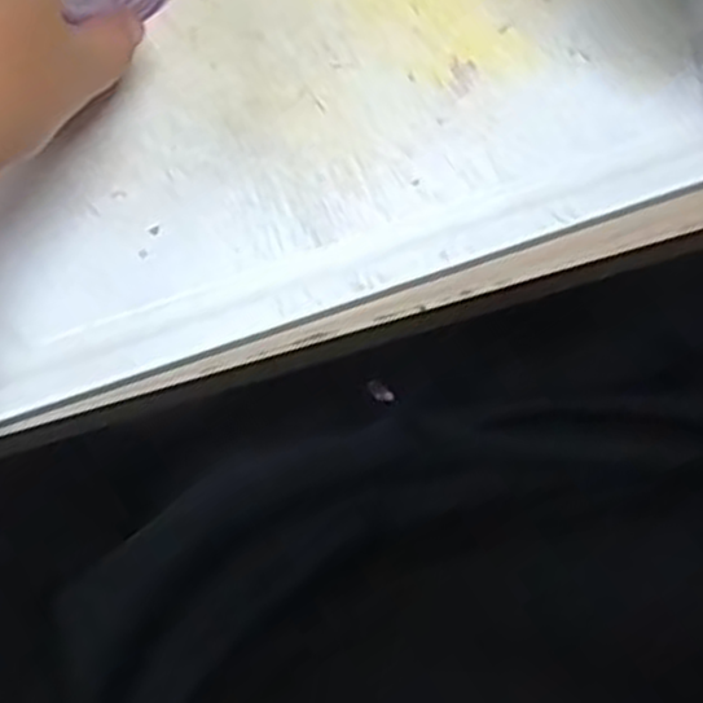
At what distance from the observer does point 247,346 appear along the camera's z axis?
31.4 cm

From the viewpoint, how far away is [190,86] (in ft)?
1.067

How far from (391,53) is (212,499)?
0.245m

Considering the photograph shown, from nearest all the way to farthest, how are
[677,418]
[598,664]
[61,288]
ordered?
[598,664]
[61,288]
[677,418]

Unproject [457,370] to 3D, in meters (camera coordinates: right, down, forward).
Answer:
(0.056, 0.009, 0.560)

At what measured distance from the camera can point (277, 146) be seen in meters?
0.322

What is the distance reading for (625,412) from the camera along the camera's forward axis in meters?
0.488

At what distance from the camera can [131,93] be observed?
32.3 cm

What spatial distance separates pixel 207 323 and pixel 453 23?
0.428 ft

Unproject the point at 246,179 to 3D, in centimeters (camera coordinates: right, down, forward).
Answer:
(-3.4, -5.5, 31.9)

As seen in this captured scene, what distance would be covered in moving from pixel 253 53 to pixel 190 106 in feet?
0.092

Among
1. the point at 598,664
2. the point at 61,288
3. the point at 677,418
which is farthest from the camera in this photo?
the point at 677,418

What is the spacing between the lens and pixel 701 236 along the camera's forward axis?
1.095ft

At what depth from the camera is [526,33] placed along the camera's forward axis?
33.6cm

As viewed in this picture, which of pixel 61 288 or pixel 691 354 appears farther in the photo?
pixel 691 354

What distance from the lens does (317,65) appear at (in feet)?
1.078

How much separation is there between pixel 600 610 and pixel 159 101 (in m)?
0.198

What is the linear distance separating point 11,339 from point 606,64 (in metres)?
0.211

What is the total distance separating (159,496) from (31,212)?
21.3 cm

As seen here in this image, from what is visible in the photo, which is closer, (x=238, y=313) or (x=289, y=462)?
(x=238, y=313)

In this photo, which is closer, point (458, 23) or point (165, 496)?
point (458, 23)

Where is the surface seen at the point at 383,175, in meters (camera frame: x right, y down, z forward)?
(0.010, -0.056, 0.321)

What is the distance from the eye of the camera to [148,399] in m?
0.314
